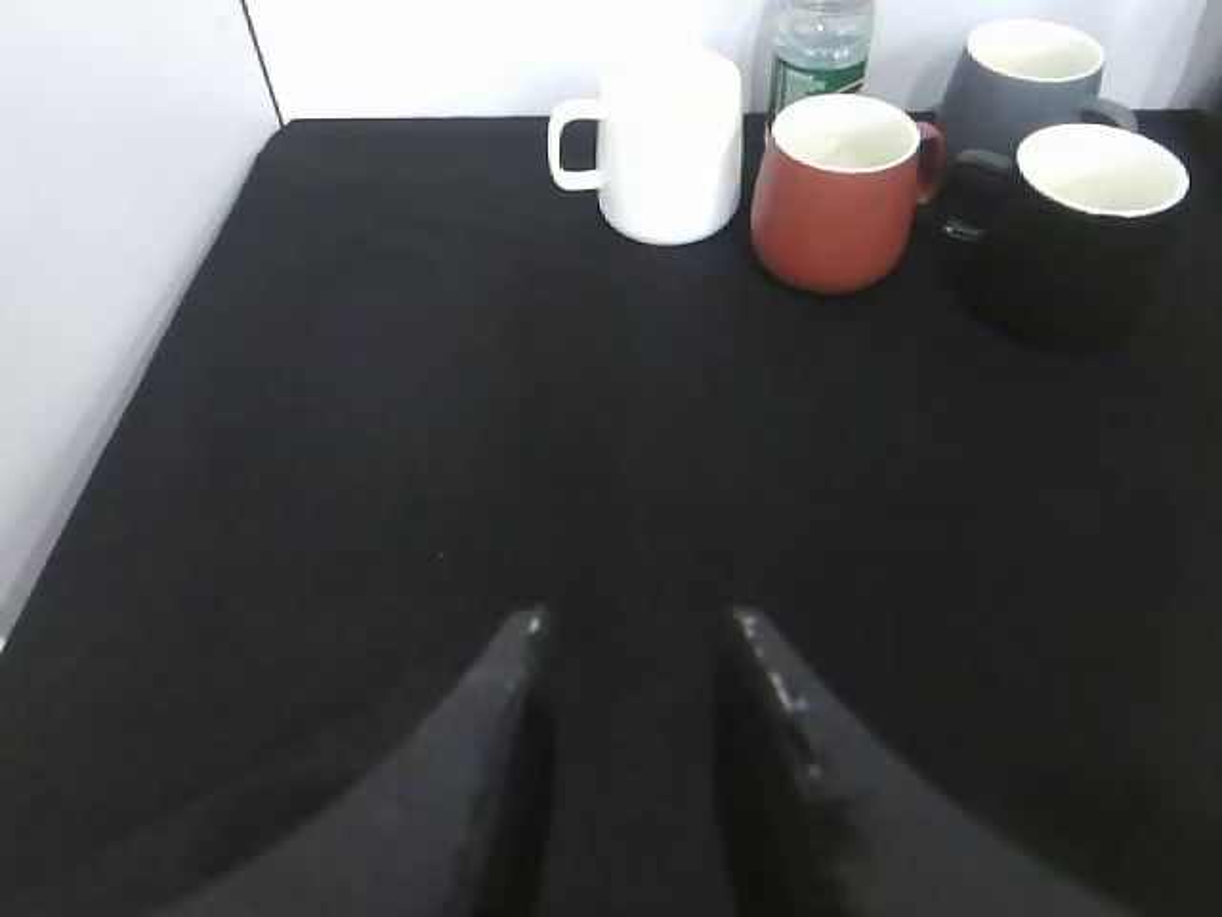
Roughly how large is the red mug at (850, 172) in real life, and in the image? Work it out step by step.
Actual size ≈ 10.6 cm
Edges: (817, 290), (872, 98)
Size in pixels = √((872 - 817)² + (290 - 98)²) = 200 px
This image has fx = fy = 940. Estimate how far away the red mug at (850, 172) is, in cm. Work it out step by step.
Depth = focal length · actual size / size in pixels = 940 · 10.6 / 200 = 49.8 cm
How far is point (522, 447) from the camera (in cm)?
44.2
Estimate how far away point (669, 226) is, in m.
0.546
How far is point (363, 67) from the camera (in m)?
0.646
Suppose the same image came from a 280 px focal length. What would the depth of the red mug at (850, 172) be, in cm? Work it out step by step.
Depth = focal length · actual size / size in pixels = 280 · 10.6 / 200 = 14.8 cm
